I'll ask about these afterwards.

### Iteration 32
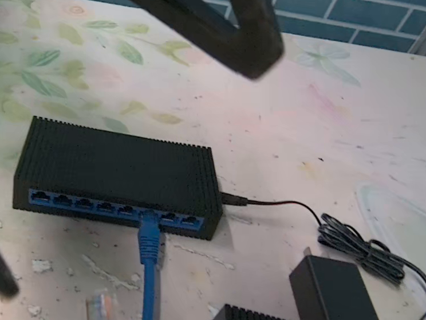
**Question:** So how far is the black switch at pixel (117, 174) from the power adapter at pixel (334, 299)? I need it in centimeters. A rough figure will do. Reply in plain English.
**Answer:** They're about 15 cm apart.

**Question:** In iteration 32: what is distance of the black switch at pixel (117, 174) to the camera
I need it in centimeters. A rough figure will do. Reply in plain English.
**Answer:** That's 26 cm.


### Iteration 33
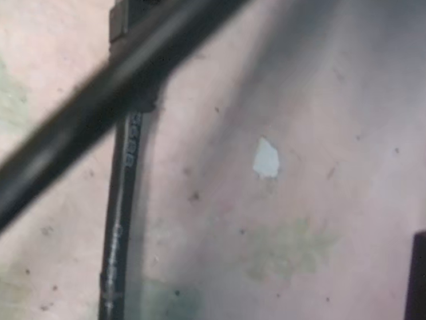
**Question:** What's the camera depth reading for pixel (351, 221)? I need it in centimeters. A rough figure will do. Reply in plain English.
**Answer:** Approximately 15 cm.

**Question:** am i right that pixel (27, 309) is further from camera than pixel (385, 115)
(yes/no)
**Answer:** no

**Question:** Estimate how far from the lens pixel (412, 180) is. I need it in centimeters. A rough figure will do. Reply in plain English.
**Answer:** I'd say 16 cm.

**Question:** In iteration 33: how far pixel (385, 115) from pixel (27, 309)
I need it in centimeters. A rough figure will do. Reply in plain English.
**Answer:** Somewhere around 13 cm.


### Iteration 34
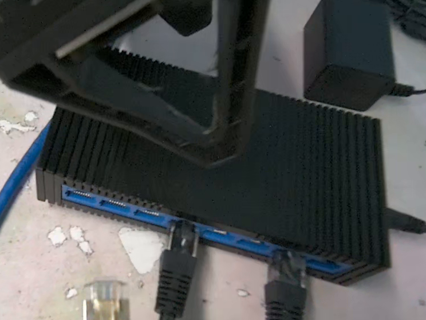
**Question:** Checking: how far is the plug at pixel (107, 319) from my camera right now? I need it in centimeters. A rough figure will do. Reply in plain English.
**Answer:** The camera is 9 cm from the plug at pixel (107, 319).

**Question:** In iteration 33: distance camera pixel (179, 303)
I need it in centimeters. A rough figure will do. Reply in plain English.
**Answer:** That's 12 cm.

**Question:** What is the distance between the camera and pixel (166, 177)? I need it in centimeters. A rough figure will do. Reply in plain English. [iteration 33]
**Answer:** About 11 cm.

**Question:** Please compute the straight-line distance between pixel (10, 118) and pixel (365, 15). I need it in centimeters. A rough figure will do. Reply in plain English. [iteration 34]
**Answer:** roughly 19 cm

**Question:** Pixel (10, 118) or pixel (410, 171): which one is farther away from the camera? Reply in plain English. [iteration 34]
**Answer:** It's pixel (410, 171).

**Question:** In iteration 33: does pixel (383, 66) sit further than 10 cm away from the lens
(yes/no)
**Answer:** yes

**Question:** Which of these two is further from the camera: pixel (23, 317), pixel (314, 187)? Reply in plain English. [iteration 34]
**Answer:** It would be pixel (314, 187).

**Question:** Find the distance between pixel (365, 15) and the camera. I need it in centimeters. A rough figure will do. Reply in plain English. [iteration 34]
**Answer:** It's 24 cm away.

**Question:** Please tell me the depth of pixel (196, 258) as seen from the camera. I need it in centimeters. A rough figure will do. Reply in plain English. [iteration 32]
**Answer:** That's 27 cm.

